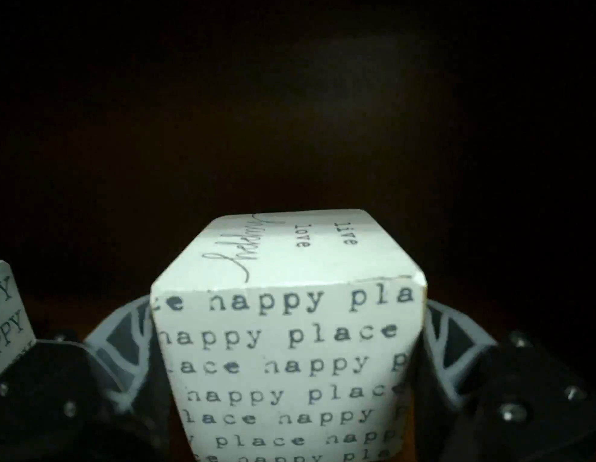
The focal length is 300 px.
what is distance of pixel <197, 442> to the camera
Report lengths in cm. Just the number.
9.8
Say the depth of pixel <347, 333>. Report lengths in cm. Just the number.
8.6
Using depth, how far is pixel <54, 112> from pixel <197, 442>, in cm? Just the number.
33.3
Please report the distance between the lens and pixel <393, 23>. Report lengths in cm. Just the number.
22.4
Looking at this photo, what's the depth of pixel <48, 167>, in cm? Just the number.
27.3
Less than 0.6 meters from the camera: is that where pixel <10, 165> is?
yep
